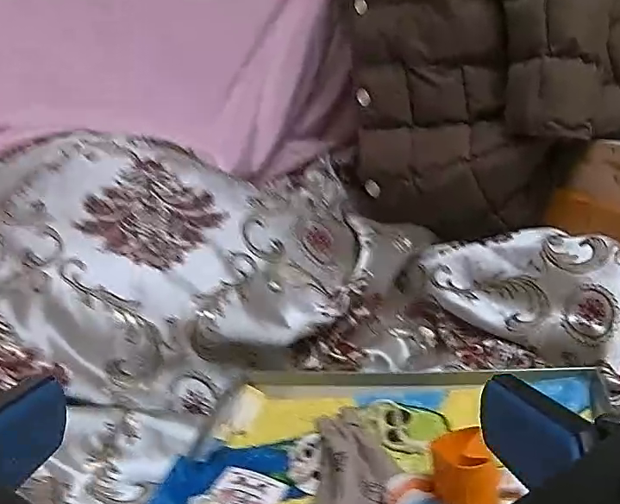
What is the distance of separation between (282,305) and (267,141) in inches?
20.07

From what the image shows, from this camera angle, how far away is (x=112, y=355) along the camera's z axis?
24.58 inches

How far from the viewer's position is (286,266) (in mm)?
741

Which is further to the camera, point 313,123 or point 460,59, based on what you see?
point 313,123

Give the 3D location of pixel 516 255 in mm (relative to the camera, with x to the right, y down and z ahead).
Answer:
(253, 6, 762)

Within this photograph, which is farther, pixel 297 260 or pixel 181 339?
pixel 297 260

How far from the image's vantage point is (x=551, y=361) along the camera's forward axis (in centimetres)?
65.9

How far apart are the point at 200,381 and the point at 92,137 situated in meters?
0.40

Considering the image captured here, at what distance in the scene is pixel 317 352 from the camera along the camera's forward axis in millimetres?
709

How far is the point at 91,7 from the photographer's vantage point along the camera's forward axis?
1.00 metres

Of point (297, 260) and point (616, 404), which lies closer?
point (616, 404)

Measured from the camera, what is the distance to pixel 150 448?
59.3 centimetres

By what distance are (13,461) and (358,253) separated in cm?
72.5

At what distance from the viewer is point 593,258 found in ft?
2.20

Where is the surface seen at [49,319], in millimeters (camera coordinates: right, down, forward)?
(-263, 70, 616)

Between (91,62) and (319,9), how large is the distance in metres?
0.42

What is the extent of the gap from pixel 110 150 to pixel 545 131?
565 mm

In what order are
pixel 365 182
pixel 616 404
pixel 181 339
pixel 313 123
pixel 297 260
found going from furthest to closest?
pixel 313 123
pixel 365 182
pixel 297 260
pixel 181 339
pixel 616 404

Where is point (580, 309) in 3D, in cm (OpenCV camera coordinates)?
(29.2, 6.3, 65.1)

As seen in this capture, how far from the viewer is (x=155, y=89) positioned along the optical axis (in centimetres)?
105.9

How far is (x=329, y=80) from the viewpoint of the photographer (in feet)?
3.88

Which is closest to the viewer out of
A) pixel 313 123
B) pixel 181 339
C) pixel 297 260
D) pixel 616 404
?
pixel 616 404

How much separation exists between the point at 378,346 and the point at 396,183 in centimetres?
28.8
